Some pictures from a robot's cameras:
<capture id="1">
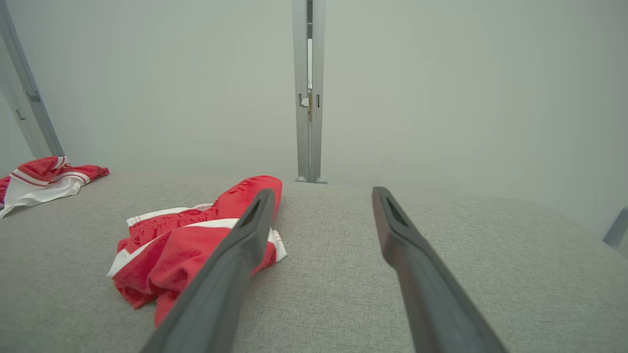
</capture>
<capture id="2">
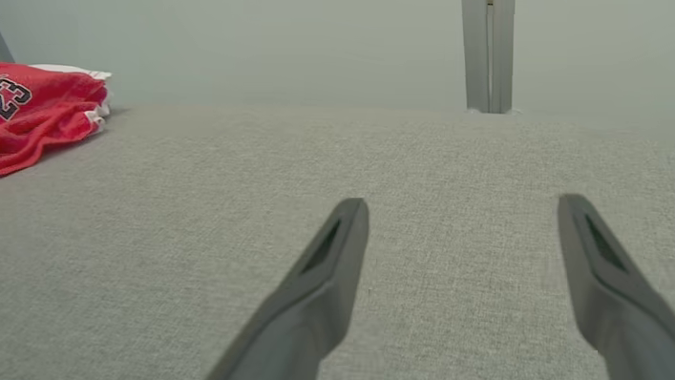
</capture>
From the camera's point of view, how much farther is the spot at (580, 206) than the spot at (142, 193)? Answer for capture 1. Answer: 26.2 cm.
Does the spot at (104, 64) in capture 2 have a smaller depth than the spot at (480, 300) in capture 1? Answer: No.
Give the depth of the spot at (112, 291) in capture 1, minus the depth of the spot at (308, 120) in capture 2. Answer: -23.2 cm.
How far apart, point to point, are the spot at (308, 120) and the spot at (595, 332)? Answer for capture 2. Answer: 41.6 cm.
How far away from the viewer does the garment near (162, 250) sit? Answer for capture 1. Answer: 21.9 cm.
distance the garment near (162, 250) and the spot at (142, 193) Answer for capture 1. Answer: 27.0 cm.
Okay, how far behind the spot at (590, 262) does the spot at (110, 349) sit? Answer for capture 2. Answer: 18.8 cm.
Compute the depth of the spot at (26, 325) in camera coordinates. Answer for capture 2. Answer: 29.6 cm.
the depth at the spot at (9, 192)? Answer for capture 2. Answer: 44.3 cm.
